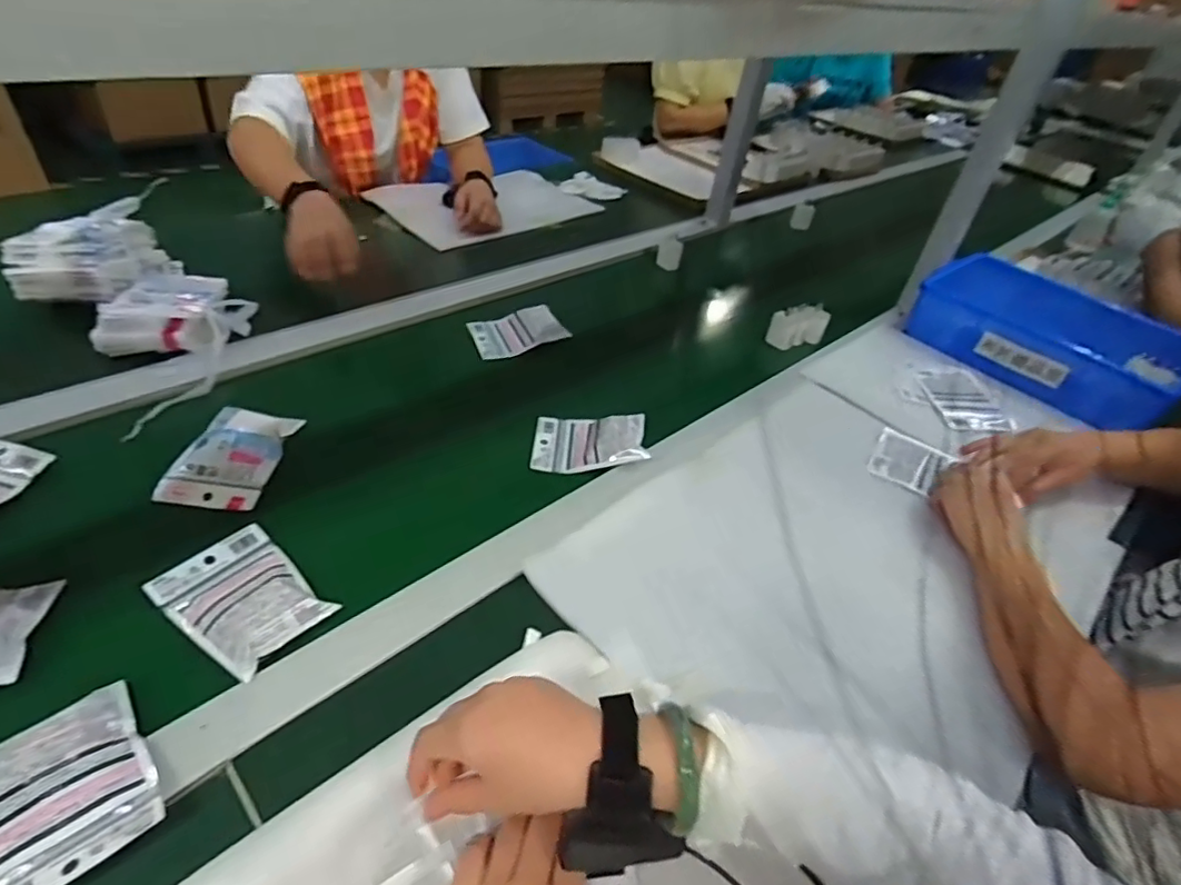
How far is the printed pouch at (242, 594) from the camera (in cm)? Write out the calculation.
Opposite edges: (143, 586), (340, 607)
Real size ≈ 16.9 cm
Size in the image = √((340 - 143)² + (607 - 586)²) = 198 px
Focal length ≈ 630 px
Depth = focal length · real size / size in the image = 630 · 16.9 / 198 = 53.8 cm
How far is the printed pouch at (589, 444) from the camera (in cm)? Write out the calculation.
Opposite edges: (530, 458), (650, 454)
Real size ≈ 14.4 cm
Size in the image = √((650 - 530)² + (458 - 454)²) = 120 px
Depth = focal length · real size / size in the image = 630 · 14.4 / 120 = 75.6 cm
